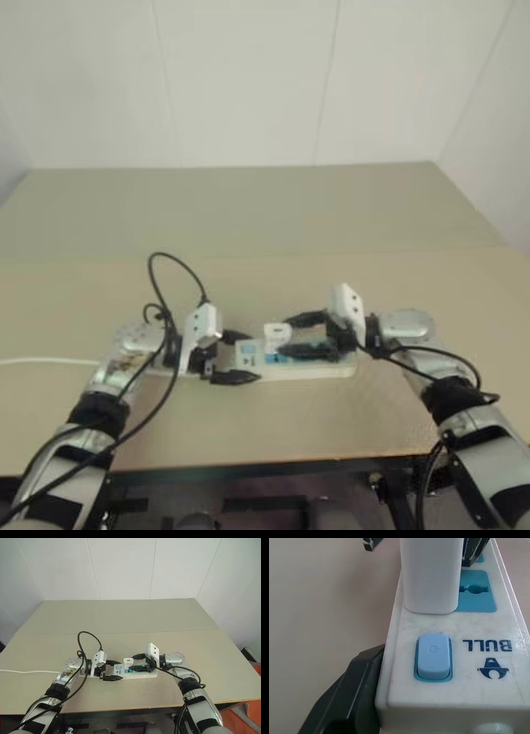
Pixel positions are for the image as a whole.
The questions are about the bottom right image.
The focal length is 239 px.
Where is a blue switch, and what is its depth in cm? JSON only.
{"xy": [433, 658], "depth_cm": 8.2}
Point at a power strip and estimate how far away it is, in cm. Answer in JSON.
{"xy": [457, 662], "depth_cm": 8.5}
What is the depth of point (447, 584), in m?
0.095
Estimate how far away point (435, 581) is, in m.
0.093
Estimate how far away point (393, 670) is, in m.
0.081
